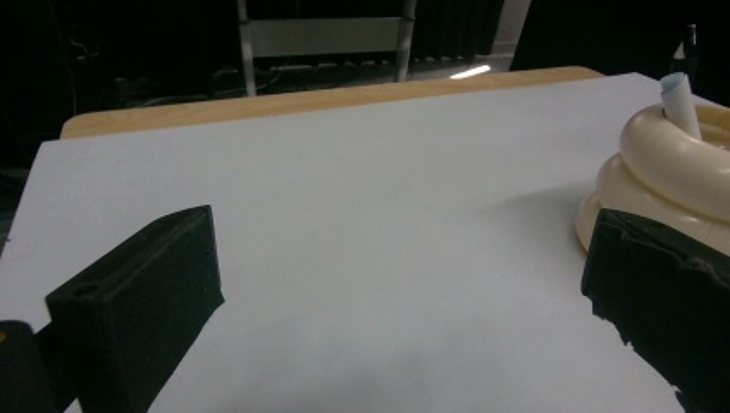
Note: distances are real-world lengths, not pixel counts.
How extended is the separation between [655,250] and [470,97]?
0.442 meters

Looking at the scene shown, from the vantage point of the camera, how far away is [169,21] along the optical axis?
146.9 centimetres

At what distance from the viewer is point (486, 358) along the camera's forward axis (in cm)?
19.7

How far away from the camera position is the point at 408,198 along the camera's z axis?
29.9 centimetres

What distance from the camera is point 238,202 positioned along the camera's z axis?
278 mm

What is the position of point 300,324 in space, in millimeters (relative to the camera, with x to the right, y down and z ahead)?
(-35, 64, 204)

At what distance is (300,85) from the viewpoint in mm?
1967

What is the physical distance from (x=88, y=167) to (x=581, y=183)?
419 mm

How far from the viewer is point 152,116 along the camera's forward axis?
410mm

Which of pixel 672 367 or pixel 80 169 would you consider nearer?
pixel 672 367

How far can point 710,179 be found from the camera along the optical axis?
0.187 metres

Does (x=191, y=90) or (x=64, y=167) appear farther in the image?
(x=191, y=90)

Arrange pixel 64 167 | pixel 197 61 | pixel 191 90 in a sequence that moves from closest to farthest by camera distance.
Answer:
pixel 64 167, pixel 197 61, pixel 191 90

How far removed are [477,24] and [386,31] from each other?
2.947ft

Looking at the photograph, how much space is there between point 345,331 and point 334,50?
5.694 ft

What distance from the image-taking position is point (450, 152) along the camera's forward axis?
360 millimetres

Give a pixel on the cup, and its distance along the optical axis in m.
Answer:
(668, 172), 0.199 m

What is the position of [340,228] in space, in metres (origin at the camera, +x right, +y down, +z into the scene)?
(-0.018, 0.015, 0.266)
